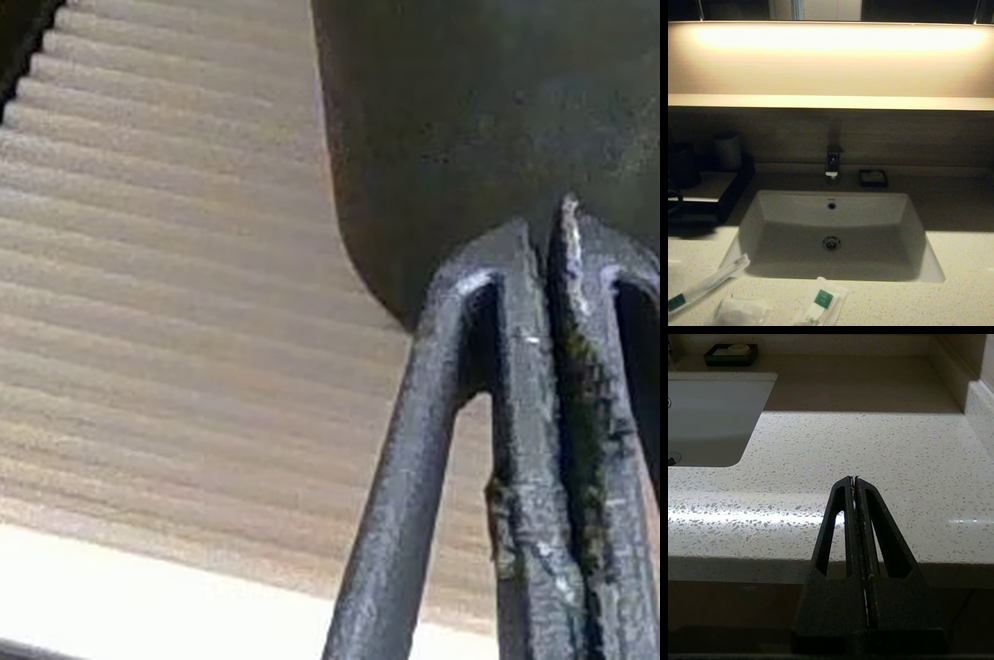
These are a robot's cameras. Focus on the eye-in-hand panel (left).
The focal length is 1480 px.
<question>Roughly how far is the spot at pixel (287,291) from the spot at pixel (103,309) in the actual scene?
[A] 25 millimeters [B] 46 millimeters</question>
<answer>[A]</answer>
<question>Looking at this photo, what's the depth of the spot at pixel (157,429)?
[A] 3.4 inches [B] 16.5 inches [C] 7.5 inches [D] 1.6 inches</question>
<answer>[C]</answer>
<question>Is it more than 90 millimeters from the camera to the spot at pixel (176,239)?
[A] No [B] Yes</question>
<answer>[B]</answer>
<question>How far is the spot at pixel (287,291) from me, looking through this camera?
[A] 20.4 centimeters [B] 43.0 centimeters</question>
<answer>[A]</answer>
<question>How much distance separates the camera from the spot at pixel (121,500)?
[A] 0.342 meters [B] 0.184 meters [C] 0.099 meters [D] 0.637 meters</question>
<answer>[B]</answer>
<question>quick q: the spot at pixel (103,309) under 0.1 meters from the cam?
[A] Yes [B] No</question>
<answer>[B]</answer>
